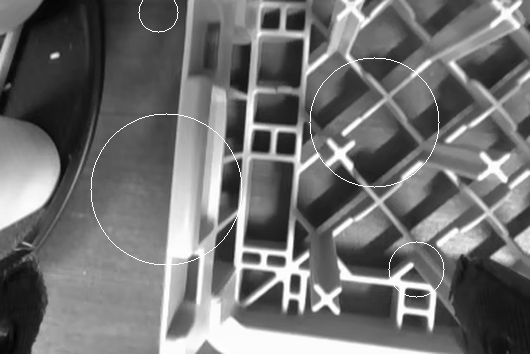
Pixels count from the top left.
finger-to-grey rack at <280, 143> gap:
0.16 meters.
